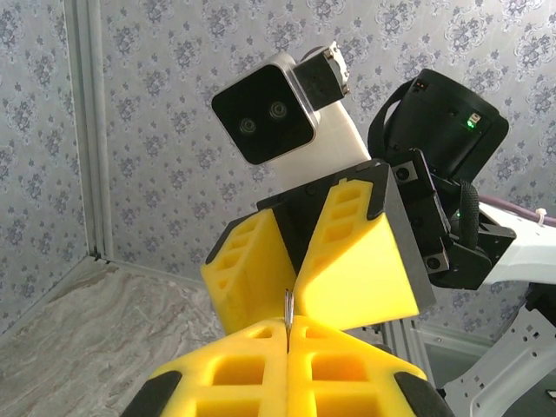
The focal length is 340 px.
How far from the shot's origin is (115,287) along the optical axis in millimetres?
742

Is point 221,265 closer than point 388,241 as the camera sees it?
No

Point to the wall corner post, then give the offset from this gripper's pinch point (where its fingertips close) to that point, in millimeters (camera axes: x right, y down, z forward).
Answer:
[88,130], offset (-401, -196, 603)

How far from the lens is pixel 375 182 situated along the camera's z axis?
0.132 m

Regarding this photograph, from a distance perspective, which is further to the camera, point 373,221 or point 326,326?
point 373,221

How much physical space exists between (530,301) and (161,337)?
612mm

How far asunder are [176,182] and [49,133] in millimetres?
250

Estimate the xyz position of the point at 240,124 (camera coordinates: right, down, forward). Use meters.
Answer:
(-0.021, -0.042, 0.171)

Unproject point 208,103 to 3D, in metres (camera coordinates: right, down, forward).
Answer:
(-0.145, -0.205, 0.663)

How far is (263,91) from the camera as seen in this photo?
160 mm

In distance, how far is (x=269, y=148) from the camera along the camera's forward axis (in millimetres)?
175

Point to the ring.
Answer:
(287, 306)

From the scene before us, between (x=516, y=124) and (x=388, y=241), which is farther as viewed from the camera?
(x=516, y=124)

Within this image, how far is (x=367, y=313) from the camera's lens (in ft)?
0.337

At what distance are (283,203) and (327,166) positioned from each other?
3.0cm

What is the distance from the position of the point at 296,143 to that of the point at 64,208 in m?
0.715

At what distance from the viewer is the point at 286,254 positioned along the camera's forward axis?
162mm

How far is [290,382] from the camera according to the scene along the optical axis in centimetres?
6.0

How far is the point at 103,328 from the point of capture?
2.141ft
